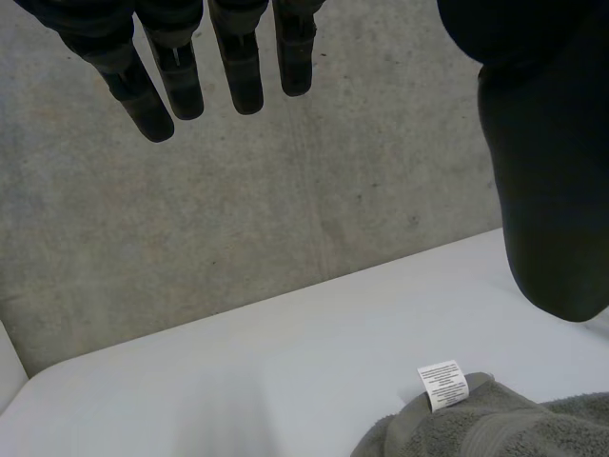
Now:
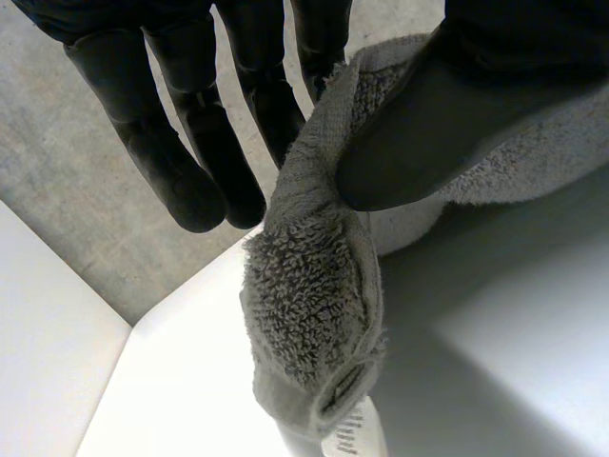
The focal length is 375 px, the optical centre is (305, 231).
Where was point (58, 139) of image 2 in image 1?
[40, 167]
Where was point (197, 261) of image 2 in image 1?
[129, 330]
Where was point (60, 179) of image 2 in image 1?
[23, 205]
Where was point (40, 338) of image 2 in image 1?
out of view
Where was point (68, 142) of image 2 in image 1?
[49, 173]
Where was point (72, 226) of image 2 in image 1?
[14, 253]
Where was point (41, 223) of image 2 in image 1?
out of view
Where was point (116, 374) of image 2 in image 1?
out of view
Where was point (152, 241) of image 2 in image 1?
[91, 296]
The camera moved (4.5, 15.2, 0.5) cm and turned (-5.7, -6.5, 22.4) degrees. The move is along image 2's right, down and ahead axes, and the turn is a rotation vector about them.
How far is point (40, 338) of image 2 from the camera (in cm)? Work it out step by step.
In image 1: out of view, so can't triangulate
Depth ≈ 49.0 cm
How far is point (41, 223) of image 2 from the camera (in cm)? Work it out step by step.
In image 1: out of view, so can't triangulate
Depth ≈ 65.4 cm
